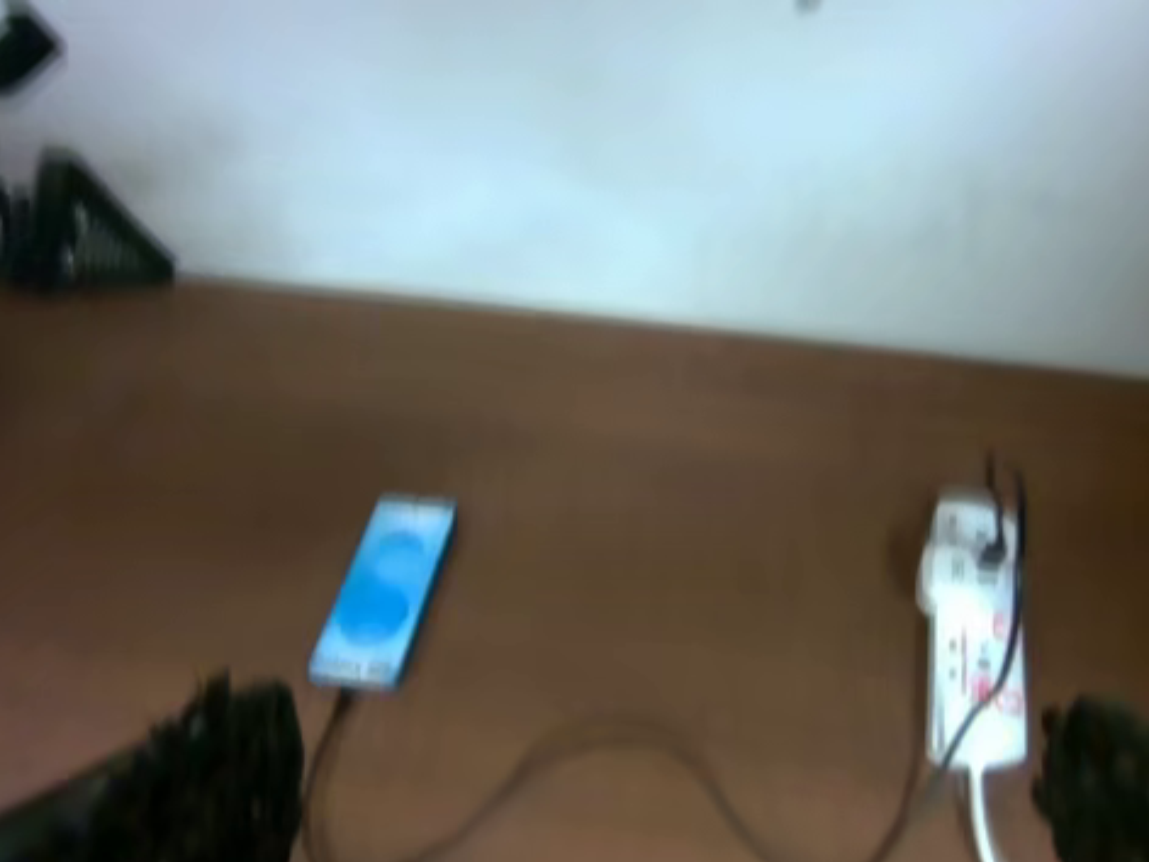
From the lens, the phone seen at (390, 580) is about 0.639 m away.
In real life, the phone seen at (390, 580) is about 0.161 m long.
